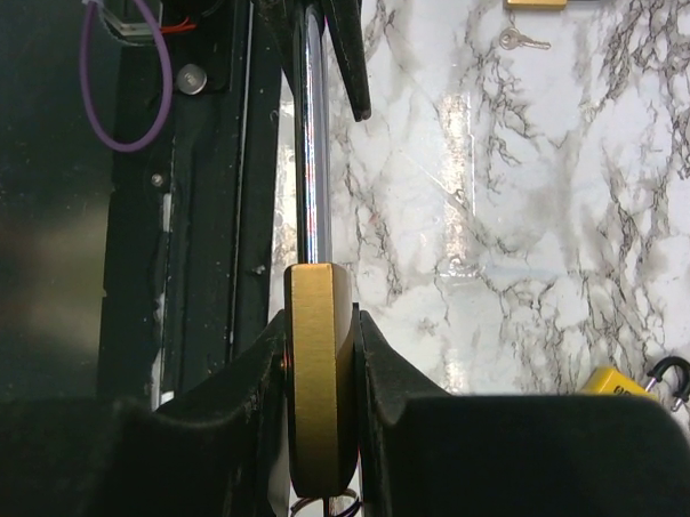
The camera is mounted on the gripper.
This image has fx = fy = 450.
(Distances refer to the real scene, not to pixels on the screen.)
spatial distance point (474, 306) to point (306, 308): 32.0cm
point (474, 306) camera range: 38.4cm
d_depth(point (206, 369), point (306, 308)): 31.9cm
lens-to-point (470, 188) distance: 39.3cm
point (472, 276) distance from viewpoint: 38.6cm
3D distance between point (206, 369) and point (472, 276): 25.2cm
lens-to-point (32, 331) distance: 42.6cm
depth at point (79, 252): 42.8cm
